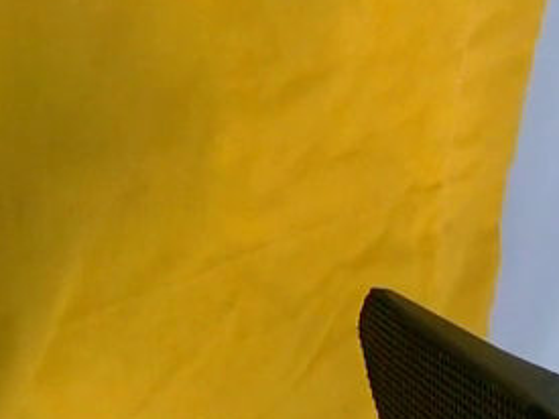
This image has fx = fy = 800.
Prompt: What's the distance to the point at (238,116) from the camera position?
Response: 7 inches

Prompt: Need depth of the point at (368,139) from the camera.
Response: 8 inches

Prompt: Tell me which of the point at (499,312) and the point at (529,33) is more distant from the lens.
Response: The point at (499,312)

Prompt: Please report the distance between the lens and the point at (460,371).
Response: 4 inches

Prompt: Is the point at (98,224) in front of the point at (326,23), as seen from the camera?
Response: Yep

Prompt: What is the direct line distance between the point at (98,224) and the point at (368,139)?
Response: 3 inches

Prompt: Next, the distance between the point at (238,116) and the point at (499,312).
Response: 7 inches

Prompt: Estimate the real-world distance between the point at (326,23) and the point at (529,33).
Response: 4 inches

